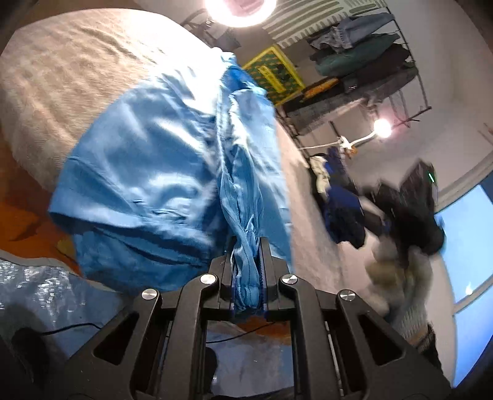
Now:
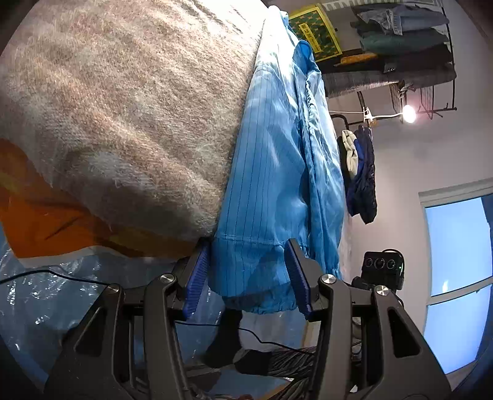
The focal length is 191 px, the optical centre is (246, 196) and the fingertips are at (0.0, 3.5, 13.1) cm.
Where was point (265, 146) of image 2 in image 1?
[119, 114]
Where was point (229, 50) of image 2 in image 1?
[133, 73]
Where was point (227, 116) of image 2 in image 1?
[106, 107]
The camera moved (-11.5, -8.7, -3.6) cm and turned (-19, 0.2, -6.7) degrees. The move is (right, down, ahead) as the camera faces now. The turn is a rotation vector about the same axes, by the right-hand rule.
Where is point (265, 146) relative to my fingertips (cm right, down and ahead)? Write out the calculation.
Match in image 1: (119, 114)
Lens distortion: too large to triangulate
Estimated depth ≈ 13.4 cm
Right of the camera = (x - centre x) × depth / focal length = (265 - 246) × 13.4 / 191 = 1.3 cm
Down from the camera = (y - centre y) × depth / focal length = (146 - 196) × 13.4 / 191 = -3.5 cm
Offset = (right, down, depth) - fingertips = (1.3, -3.5, 13.4) - (0.0, 3.5, 13.1) = (1.3, -7.0, 0.3) cm
If I closed now, would that point be between the fingertips? no
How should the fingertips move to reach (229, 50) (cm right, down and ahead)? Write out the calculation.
Match in image 1: (133, 73)
Lens distortion: too large to triangulate
Estimated depth ≈ 15.1 cm
Right of the camera ≈ -1.8 cm
Down from the camera ≈ -14.9 cm
Offset = (right, down, depth) - fingertips = (-1.8, -14.9, 15.1) - (0.0, 3.5, 13.1) = (-1.8, -18.4, 2.0) cm
If I closed now, would that point be between the fingertips? no
